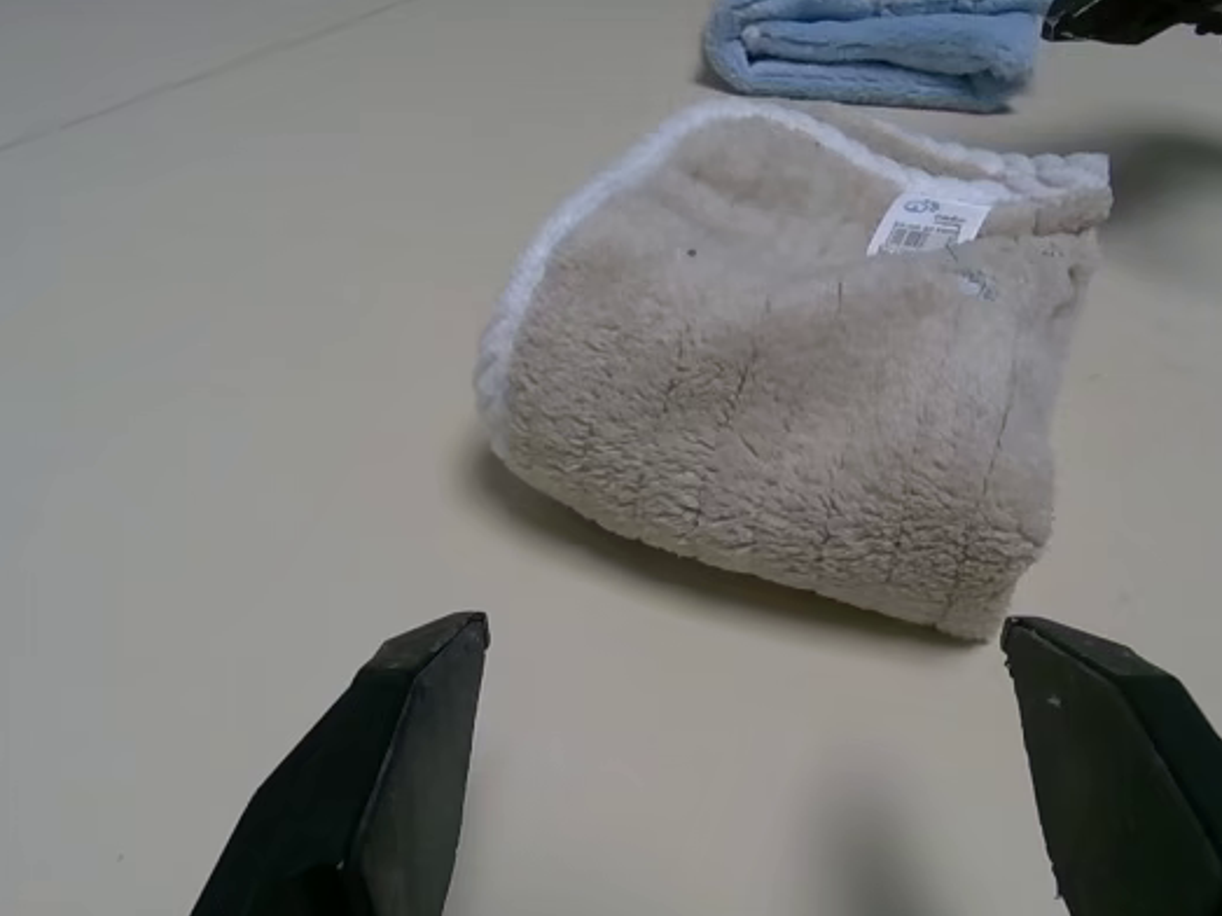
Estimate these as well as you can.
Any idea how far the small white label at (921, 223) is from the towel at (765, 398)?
about 93 millimetres
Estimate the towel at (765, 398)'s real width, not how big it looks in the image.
about 120 millimetres
